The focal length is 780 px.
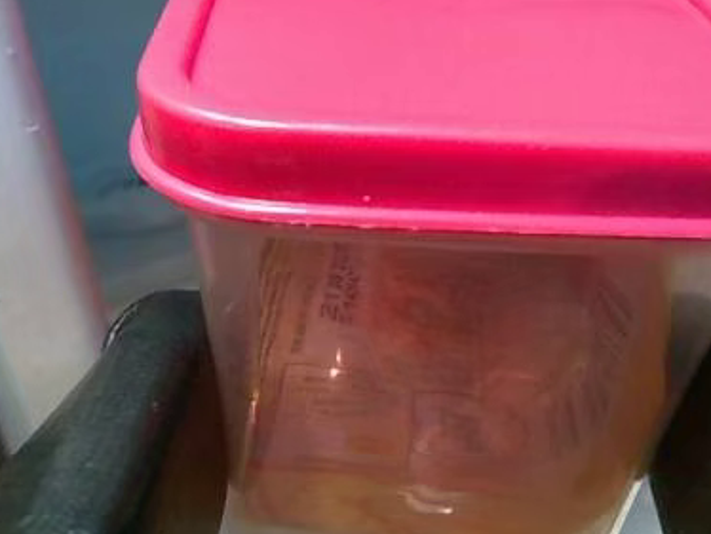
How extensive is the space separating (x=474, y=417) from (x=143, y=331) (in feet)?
0.120

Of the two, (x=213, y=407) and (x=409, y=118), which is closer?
(x=409, y=118)

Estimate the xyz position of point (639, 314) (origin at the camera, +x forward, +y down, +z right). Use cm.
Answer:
(7.3, 0.4, 2.7)

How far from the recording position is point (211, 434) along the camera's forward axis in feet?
0.276

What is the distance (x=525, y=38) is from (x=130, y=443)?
5.4 cm

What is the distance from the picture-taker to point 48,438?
0.066 m

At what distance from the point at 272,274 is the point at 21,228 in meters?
0.038

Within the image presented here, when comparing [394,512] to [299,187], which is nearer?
[299,187]

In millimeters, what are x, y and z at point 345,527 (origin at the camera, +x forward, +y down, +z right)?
(98, 33, -1)

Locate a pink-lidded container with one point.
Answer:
(462, 263)

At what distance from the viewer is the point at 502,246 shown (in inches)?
2.36

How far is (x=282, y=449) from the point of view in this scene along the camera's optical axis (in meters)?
0.087

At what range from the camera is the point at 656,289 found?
0.232 feet

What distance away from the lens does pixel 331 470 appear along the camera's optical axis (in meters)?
0.090

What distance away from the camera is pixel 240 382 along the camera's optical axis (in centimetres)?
7.9

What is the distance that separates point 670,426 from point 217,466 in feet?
0.168

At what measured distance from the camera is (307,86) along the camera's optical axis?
65 mm
